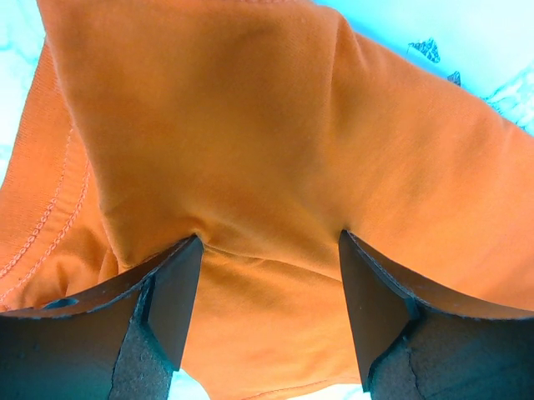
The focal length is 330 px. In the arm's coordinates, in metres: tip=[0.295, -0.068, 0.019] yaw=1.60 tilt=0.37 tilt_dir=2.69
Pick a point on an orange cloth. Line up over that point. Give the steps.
Orange cloth: pixel (251, 127)
Where the gripper would land: (267, 242)
Gap right in the picture ≈ -0.006 m
Gap up in the picture ≈ 0.056 m
Picture right, in the arm's axes = (cos(yaw), sin(yaw)) = (cos(1.60), sin(1.60)) = (-0.029, 1.000)
Picture up, in the arm's axes = (-sin(yaw), cos(yaw)) = (-1.000, -0.029)
Move = gap right · picture right + gap up · picture up = -0.006 · (-0.029, 1.000) + 0.056 · (-1.000, -0.029) = (-0.056, -0.008) m
Target = tip + move = (0.295, -0.068) + (-0.056, -0.008) = (0.239, -0.076) m
Length of the move = √((-0.056)² + (-0.008)²) = 0.057 m
Lined up already (within 0.02 m)? 0.057 ≥ 0.02, so no
